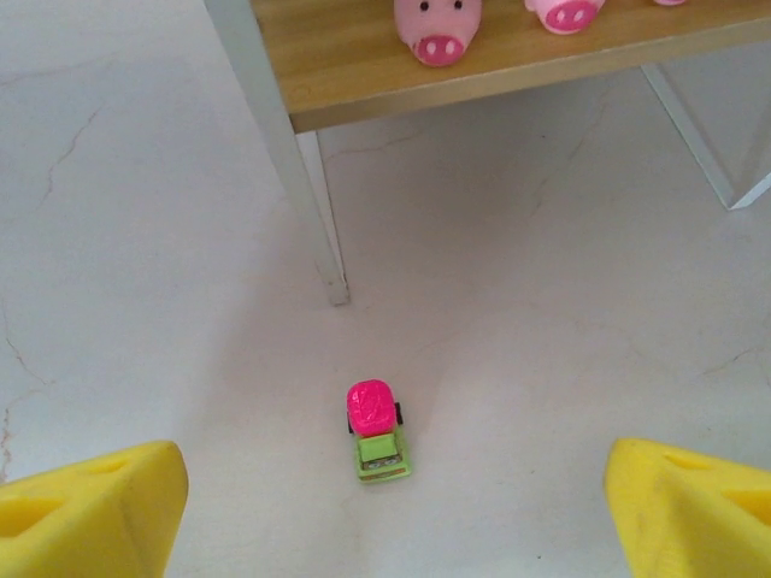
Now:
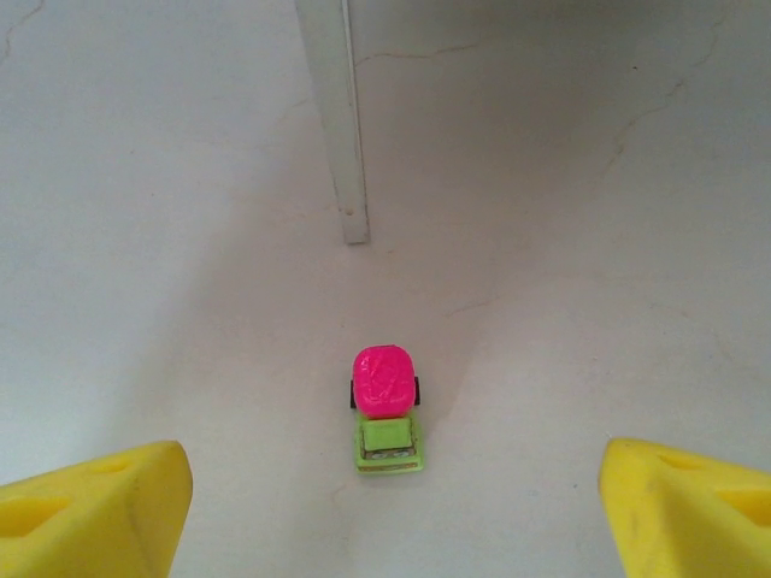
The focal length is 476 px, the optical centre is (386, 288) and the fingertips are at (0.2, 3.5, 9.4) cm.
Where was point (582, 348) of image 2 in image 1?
[525, 363]
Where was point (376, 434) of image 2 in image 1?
[369, 448]
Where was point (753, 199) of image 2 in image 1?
[646, 228]
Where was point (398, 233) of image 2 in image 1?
[371, 291]
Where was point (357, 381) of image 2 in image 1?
[350, 410]
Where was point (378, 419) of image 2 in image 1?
[369, 436]
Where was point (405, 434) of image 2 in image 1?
[391, 445]
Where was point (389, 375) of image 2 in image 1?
[374, 401]
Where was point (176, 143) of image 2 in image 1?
[190, 243]
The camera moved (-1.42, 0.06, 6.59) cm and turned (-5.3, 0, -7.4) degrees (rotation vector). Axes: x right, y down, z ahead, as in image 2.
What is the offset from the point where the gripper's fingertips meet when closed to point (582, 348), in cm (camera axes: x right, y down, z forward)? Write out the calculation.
Same point in image 1: (525, 363)
Lens distortion: small
Corrected for the turn = (525, 363) rotated by (5.3, 0, 7.4) degrees = (515, 336)
Disparity in x = 515 - 582 = -67 px
Pixels from centre = 515 - 386 = 129 px
Depth = (focal length * move right - pixels from centre * move ahead) / disparity = (476 * (-1.42) - 129 * 6.59) / (-67) = (-675.92 - 850.11) / (-67) = -1526.03 / (-67) = 22.8 cm
Right of the camera = (x - centre x) * depth / focal length = (582 - 386) * 22.8 / 476 = 9.4 cm
Down from the camera = (y - centre y) * depth / focal length = (348 - 288) * 22.8 / 476 = 2.9 cm
Offset = (right, down, depth) - fingertips = (9.4, 2.9, 22.8) - (0.2, 3.5, 9.4) = (9.2, -0.6, 13.4) cm
Would the fingertips close on that exact spot? no
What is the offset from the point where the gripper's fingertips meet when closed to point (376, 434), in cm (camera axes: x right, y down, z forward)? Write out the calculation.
Same point in image 1: (369, 448)
Lens distortion: small
Corrected for the turn = (369, 448) rotated by (5.3, 0, 7.4) degrees = (352, 397)
Disparity in y = 397 - 434 = -37 px
Pixels from centre = 397 - 288 = 109 px
Depth = (focal length * move down - pixels from centre * move ahead) / disparity = (476 * 0.06 - 109 * 6.59) / (-37) = (28.56 - 718.31) / (-37) = -689.75 / (-37) = 18.6 cm
Right of the camera = (x - centre x) * depth / focal length = (376 - 386) * 18.6 / 476 = -0.4 cm
Down from the camera = (y - centre y) * depth / focal length = (434 - 288) * 18.6 / 476 = 5.7 cm
Offset = (right, down, depth) - fingertips = (-0.4, 5.7, 18.6) - (0.2, 3.5, 9.4) = (-0.6, 2.2, 9.2) cm
Would the fingertips close on that exact spot? no
